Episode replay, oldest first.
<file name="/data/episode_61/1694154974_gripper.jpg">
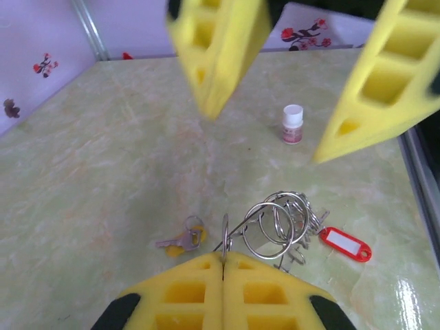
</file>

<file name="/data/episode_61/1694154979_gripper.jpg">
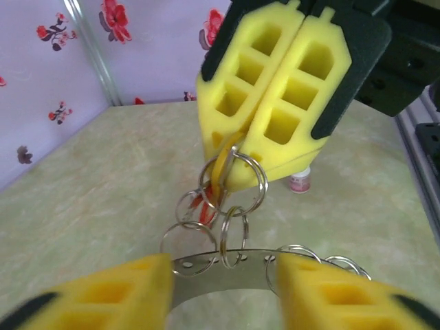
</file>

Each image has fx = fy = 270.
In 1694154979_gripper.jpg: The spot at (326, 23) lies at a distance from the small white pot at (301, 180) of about 28.4 cm.
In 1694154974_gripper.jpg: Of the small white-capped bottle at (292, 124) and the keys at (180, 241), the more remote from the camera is the small white-capped bottle.
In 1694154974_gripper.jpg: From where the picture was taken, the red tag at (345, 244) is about 26.5 cm away.
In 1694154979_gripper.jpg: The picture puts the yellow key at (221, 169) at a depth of 9.6 cm.
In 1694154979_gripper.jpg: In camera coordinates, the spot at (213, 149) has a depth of 10.0 cm.
